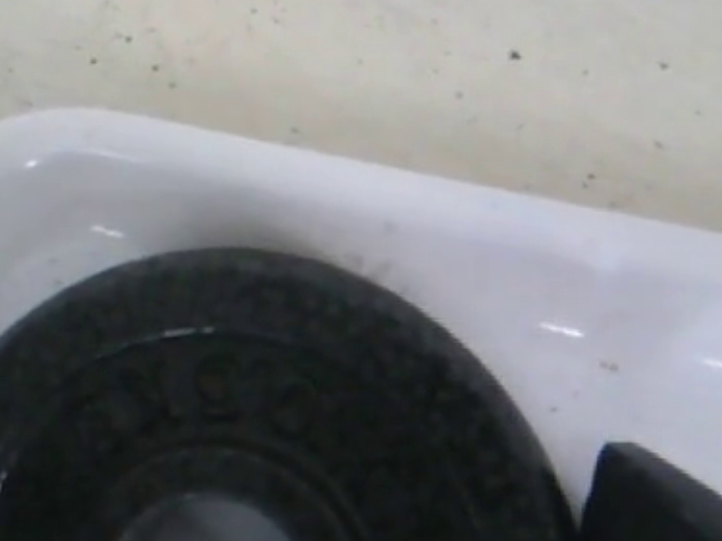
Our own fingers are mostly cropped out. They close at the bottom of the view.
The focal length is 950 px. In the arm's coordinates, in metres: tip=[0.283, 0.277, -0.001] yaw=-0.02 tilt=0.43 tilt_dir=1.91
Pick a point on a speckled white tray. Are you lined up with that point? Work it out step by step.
Speckled white tray: pixel (709, 349)
Where the gripper would land: (266, 536)
Gap right in the image: about 0.055 m
Gap up in the image: about 0.025 m
Image right, in the arm's axes = (cos(yaw), sin(yaw)) = (cos(-0.02), sin(-0.02)) = (1.000, -0.020)
Image up, in the arm's axes = (-sin(yaw), cos(yaw)) = (0.020, 1.000)
Move = gap right * image right + gap up * image up = 0.055 * (1.000, -0.020) + 0.025 * (0.020, 1.000) = (0.056, 0.024) m
Goal = tip + move = (0.283, 0.277) + (0.056, 0.024) = (0.339, 0.301) m
Distance to move = sqrt(0.056^2 + 0.024^2) = 0.061 m
Lined up (within 0.02 m)? 0.061 >= 0.02, so no
